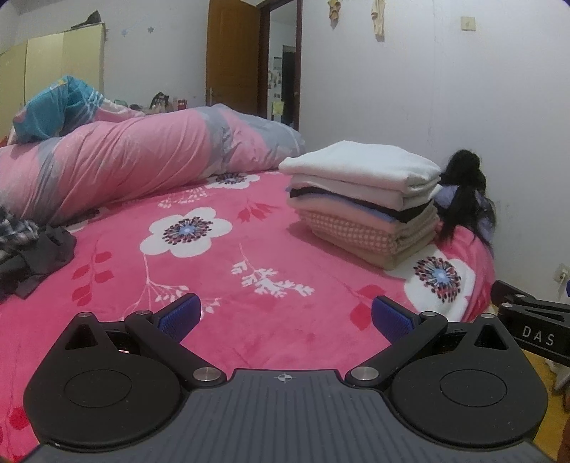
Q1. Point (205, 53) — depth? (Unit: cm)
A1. around 209.4cm

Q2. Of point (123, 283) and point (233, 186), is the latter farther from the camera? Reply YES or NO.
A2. YES

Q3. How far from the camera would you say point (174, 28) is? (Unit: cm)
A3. around 182.3cm

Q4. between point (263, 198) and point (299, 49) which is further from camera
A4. point (299, 49)

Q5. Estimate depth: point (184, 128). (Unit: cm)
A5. around 80.8cm

